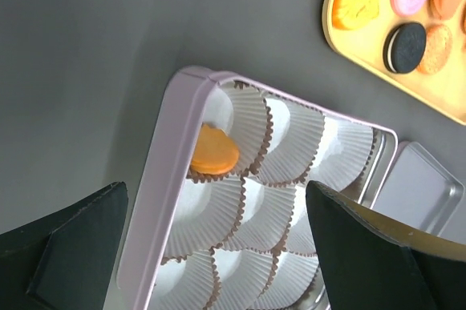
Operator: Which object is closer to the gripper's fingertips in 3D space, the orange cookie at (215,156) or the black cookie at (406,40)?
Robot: the orange cookie
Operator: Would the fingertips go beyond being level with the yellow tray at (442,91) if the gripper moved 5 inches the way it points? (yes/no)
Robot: no
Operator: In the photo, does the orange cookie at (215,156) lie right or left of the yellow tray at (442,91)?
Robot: left
